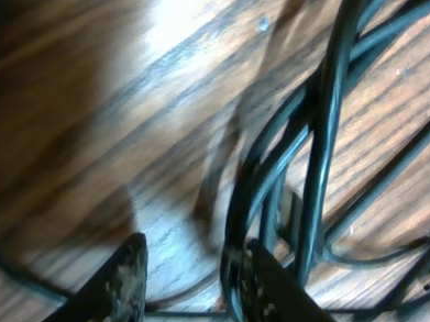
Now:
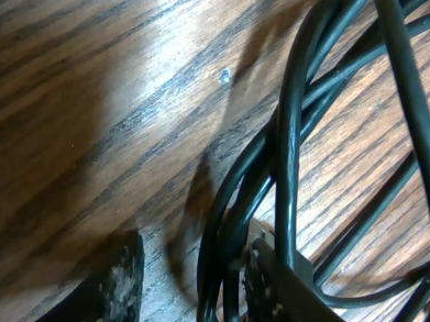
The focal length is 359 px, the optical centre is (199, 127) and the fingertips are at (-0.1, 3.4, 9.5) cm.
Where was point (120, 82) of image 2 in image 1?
[160, 20]
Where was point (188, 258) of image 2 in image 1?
[213, 203]
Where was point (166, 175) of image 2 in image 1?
[196, 120]
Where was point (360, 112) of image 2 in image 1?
[387, 76]
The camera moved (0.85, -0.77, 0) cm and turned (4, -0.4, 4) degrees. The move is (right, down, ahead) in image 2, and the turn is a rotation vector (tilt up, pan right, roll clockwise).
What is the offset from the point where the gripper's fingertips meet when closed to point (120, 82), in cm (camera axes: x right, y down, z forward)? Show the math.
In image 1: (160, 20)
Lens distortion: small
Without the rotation = (160, 20) rotated by (-4, 0.4, -4) degrees = (157, 50)
Parallax in x = 157 - 120 = 37 px
Pixels from centre = 157 - 199 = -42 px
Depth = (focal length · move right - pixels from centre · move ahead) / parallax = (359 · 0.85 - (-42) · 0) / 37 = (305.15 - 0) / 37 = 305.15 / 37 = 8.2 cm
Right of the camera = (x - centre x) · depth / focal length = (120 - 199) · 8.2 / 359 = -1.8 cm
Down from the camera = (y - centre y) · depth / focal length = (82 - 127) · 8.2 / 359 = -1.0 cm
From the fingertips = (right, down, depth) - fingertips = (-1.8, -1.0, 8.2) - (-0.1, 3.4, 9.5) = (-1.7, -4.4, -1.3) cm
Is that point where the fingertips would close? no
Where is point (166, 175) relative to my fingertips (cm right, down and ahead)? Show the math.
In image 1: (196, 120)
Lens distortion: small
Without the rotation = (196, 120) rotated by (-4, 0.4, -4) degrees = (199, 145)
Parallax in x = 199 - 166 = 33 px
Pixels from centre = 199 - 199 = 0 px
Depth = (focal length · move right - pixels from centre · move ahead) / parallax = (359 · 0.85 - 0 · 0) / 33 = (305.15 - 0) / 33 = 305.15 / 33 = 9.2 cm
Right of the camera = (x - centre x) · depth / focal length = (166 - 199) · 9.2 / 359 = -0.8 cm
Down from the camera = (y - centre y) · depth / focal length = (175 - 127) · 9.2 / 359 = 1.2 cm
From the fingertips = (right, down, depth) - fingertips = (-0.8, 1.2, 9.2) - (-0.1, 3.4, 9.5) = (-0.7, -2.2, -0.3) cm
Is that point where the fingertips would close? no
